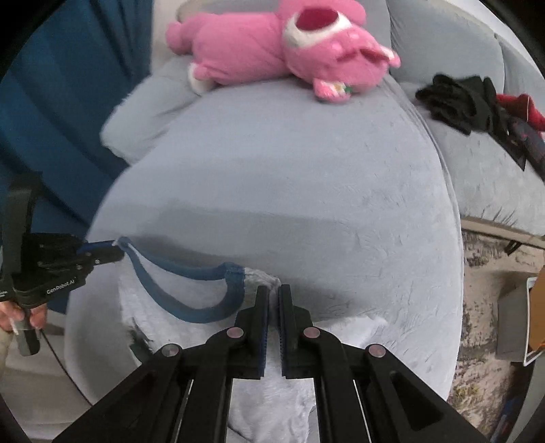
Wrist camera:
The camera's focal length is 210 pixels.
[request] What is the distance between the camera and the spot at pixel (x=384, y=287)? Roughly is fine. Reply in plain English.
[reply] The spot at pixel (x=384, y=287) sits about 23 cm away.
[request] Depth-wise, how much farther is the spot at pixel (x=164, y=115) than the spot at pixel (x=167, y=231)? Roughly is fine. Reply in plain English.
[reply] Just about 21 cm.
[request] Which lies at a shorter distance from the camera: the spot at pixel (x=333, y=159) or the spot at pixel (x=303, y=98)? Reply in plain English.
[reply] I'd say the spot at pixel (x=333, y=159).
